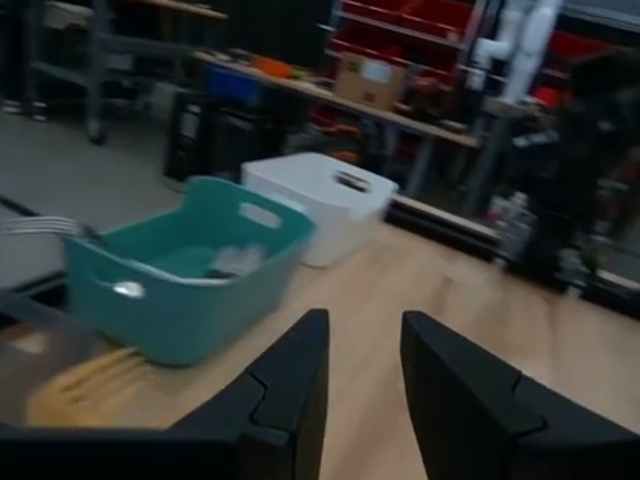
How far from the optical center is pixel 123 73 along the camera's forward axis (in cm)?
376.0

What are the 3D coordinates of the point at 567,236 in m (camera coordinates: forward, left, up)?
(0.695, -0.347, 0.005)

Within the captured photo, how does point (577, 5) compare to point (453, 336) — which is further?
point (577, 5)

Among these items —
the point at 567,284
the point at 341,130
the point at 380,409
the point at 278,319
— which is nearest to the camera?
the point at 380,409

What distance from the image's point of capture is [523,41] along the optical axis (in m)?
2.342

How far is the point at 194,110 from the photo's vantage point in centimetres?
306.4

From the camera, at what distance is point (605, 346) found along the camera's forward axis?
0.576 metres

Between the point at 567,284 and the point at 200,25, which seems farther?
the point at 200,25

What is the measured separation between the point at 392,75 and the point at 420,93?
25.2 centimetres

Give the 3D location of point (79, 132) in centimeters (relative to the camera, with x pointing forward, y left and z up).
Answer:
(362.4, 172.3, 77.2)

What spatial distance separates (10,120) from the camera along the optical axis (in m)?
3.494

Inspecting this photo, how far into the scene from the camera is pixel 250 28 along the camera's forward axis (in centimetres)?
433.3

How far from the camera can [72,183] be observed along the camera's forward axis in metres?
2.779

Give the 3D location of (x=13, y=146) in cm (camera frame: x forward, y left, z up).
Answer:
(306.6, 186.6, 57.0)

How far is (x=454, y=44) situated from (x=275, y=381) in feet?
13.862

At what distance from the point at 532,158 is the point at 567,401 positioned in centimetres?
52.8

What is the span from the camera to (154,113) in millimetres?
4641

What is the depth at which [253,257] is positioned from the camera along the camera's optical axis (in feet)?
1.667

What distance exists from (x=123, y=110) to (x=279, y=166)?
4242 millimetres

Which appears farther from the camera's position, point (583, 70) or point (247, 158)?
point (247, 158)

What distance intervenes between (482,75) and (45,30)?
2.984 meters

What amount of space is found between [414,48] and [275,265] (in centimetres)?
401.6

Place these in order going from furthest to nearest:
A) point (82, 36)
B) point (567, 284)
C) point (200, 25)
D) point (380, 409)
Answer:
point (200, 25), point (82, 36), point (567, 284), point (380, 409)
